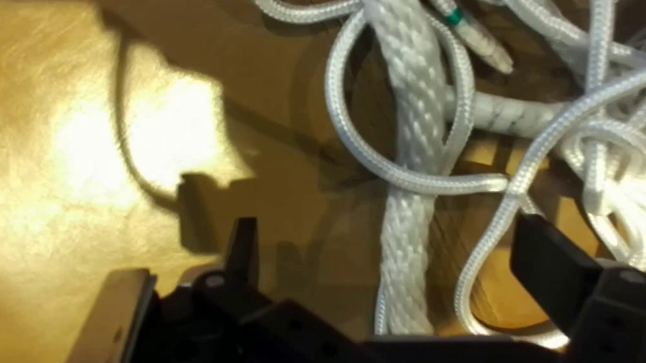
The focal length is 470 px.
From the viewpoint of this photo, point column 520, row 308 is 206 millimeters away.
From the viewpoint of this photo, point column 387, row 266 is 194 millimeters away.
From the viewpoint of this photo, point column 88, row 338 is 91 millimeters away.
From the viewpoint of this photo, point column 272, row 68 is 179 millimeters away.
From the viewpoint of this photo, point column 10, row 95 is 179 millimeters away.
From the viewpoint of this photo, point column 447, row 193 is 183 millimeters away.
